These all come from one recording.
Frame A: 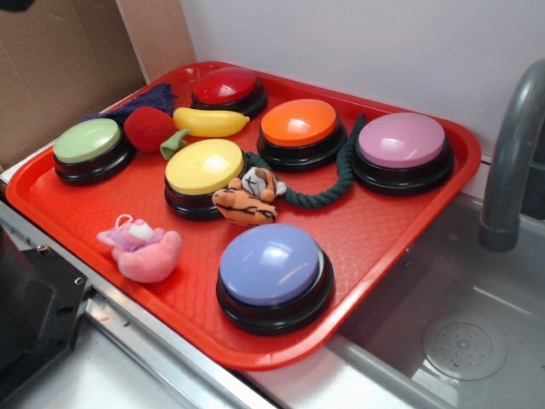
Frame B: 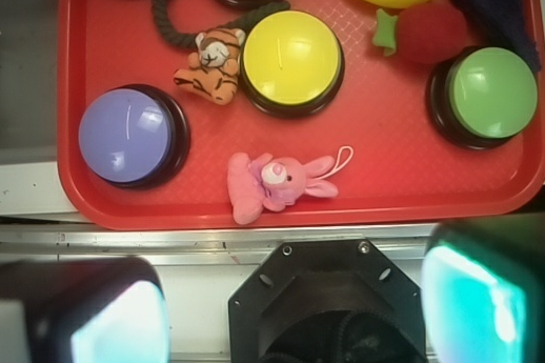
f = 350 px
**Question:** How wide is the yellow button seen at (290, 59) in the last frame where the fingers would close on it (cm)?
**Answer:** 8.0 centimetres

